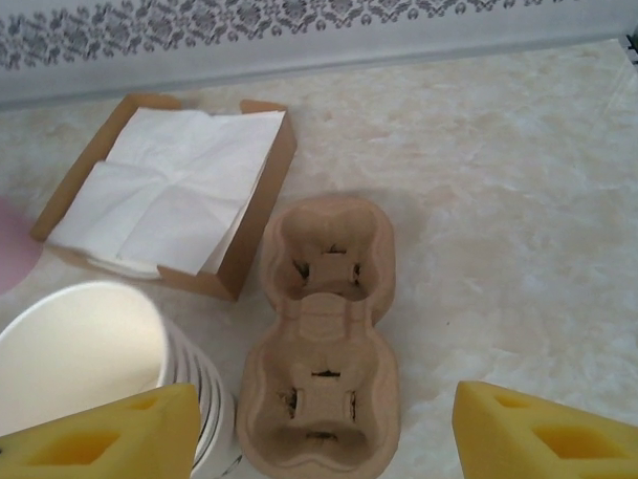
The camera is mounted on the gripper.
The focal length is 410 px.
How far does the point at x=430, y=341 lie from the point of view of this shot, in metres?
0.349 m
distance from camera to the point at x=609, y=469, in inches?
2.3 in
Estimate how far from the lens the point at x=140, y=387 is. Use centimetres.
26.6 cm
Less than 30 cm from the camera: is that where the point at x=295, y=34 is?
no
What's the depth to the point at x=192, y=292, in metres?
0.405 m
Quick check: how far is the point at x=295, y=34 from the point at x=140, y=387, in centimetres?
47.5 cm
